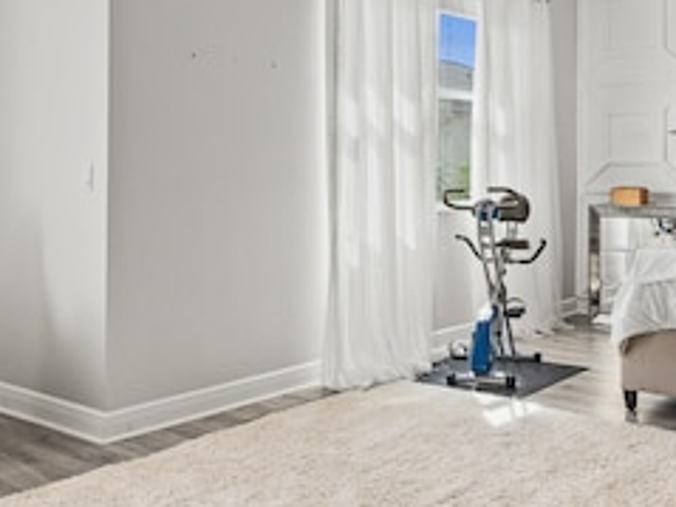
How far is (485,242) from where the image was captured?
529 cm

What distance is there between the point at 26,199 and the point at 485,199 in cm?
238

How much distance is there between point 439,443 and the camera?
3979 millimetres

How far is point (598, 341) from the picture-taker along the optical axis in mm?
6115

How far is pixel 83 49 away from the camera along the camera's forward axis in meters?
4.29

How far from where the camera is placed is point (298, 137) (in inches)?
195

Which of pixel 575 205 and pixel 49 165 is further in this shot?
pixel 575 205

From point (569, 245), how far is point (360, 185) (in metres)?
2.56

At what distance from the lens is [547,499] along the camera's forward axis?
326 cm

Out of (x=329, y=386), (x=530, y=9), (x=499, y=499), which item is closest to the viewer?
(x=499, y=499)

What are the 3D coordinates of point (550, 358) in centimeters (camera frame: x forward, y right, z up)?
(562, 132, -65)

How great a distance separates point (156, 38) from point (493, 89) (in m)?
2.54

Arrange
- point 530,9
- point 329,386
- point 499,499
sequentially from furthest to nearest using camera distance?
1. point 530,9
2. point 329,386
3. point 499,499

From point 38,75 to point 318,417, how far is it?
6.80 feet

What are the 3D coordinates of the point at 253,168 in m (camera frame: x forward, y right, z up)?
(4.76, -0.41, 0.44)

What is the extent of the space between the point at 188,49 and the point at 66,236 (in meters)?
1.00

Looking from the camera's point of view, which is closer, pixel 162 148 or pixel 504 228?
pixel 162 148

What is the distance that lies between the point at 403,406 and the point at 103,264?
1.54 meters

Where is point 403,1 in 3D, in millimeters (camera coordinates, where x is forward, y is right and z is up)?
(5315, 383, 1502)

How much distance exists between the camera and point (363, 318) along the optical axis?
5.22 meters

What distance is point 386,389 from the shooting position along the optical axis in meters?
4.99

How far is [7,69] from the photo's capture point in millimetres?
4766
